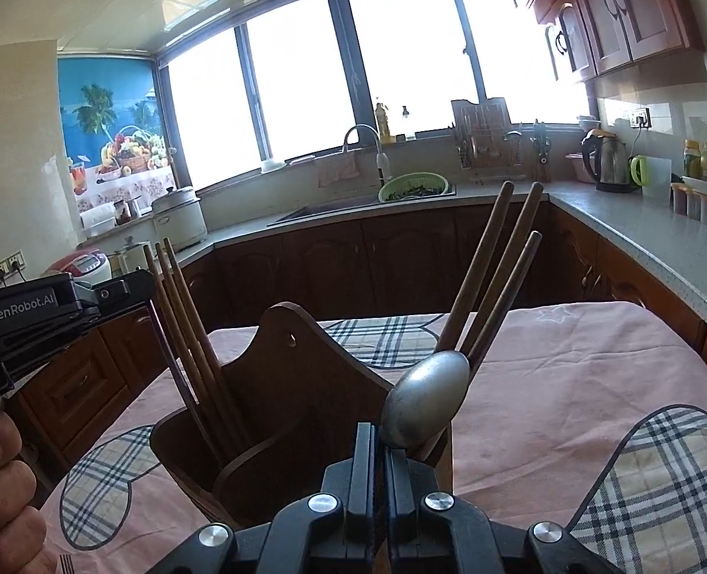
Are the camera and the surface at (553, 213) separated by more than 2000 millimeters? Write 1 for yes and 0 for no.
0

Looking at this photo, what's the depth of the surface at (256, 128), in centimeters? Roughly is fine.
approx. 205 centimeters

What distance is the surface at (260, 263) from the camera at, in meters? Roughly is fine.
approx. 1.54 meters

